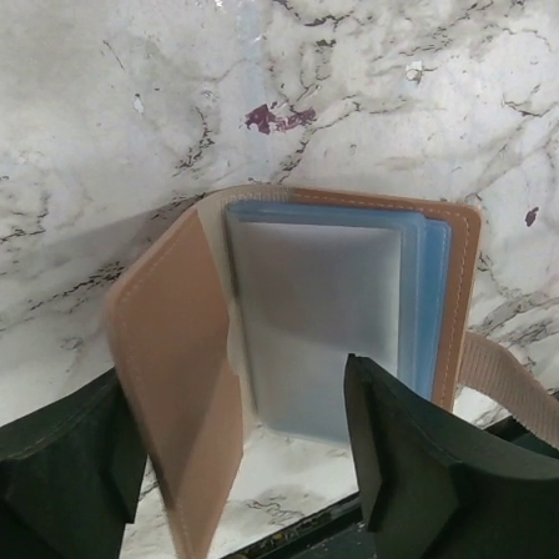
What distance lies between the wallet near (238, 317) and the tips of the gripper? Answer in centimeters.
Answer:
3 cm
